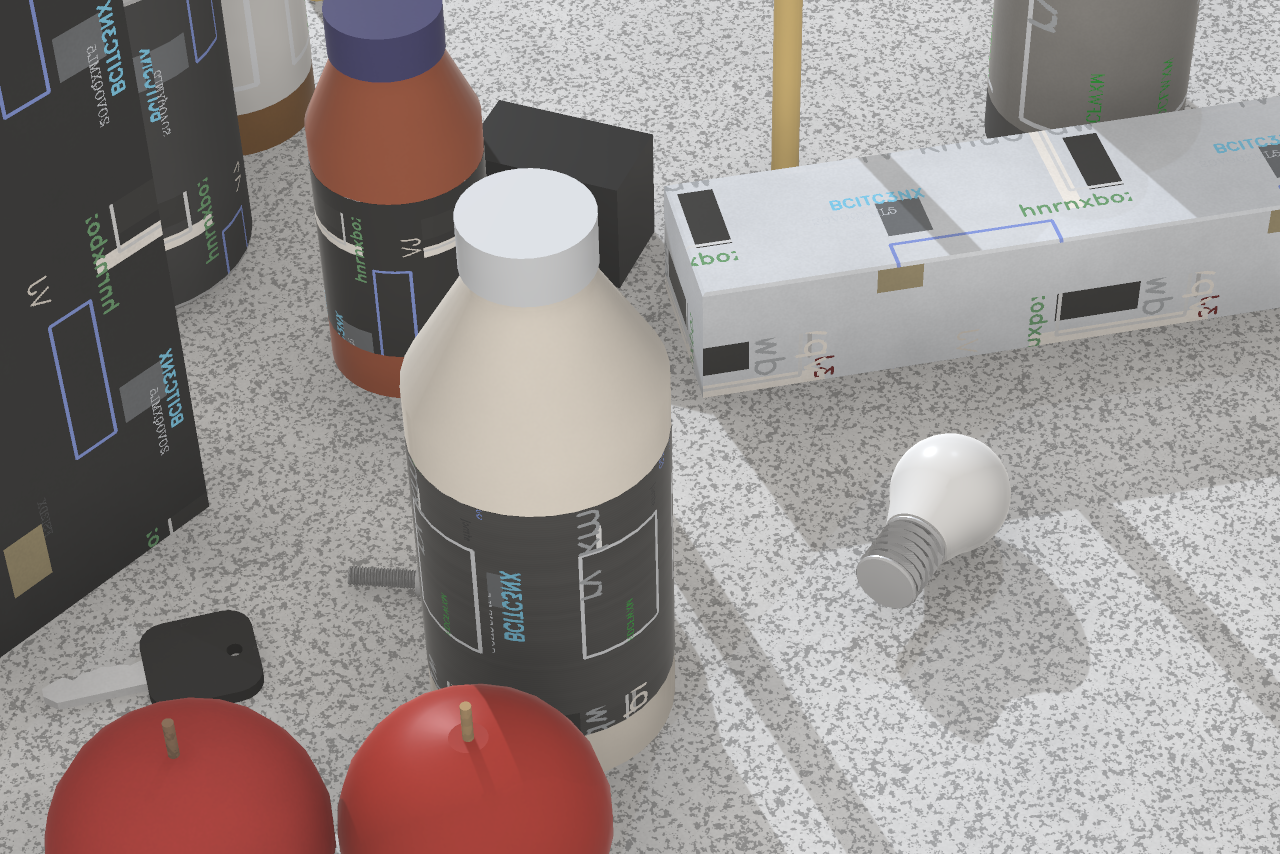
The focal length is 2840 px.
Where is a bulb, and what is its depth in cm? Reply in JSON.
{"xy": [934, 515], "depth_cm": 69.8}
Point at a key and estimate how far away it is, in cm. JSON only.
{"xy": [176, 665], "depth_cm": 69.4}
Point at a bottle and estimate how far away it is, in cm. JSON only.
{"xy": [388, 177], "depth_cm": 71.6}
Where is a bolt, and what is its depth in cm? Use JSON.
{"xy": [384, 577], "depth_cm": 71.2}
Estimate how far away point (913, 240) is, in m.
0.755
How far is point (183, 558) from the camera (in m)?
0.725
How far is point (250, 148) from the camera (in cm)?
84.7
